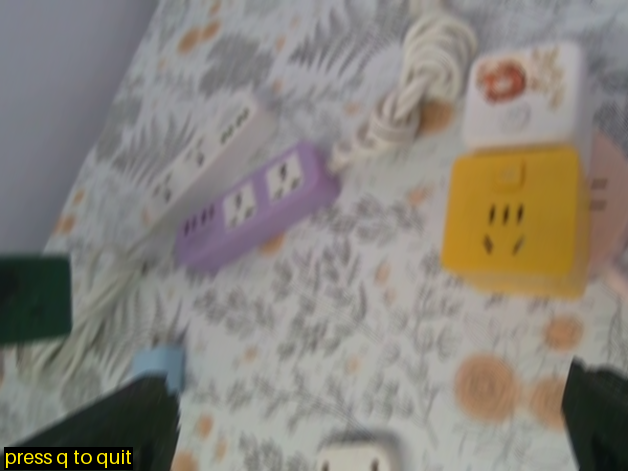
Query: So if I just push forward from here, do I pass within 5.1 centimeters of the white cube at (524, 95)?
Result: Nope
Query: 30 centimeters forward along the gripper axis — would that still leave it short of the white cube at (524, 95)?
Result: Nope
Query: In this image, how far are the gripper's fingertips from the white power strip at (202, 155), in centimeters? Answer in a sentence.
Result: Right now, the white power strip at (202, 155) is 39.2 centimeters from the gripper tips.
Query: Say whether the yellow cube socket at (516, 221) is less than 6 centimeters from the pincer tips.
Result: Nope
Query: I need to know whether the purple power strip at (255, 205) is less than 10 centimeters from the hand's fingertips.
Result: Nope
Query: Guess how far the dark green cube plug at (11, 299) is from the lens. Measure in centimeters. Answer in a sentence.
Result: The distance from the camera to the dark green cube plug at (11, 299) is 27.1 centimeters.
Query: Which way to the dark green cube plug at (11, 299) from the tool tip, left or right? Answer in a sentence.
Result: From the hand's current position, the dark green cube plug at (11, 299) is to the left.
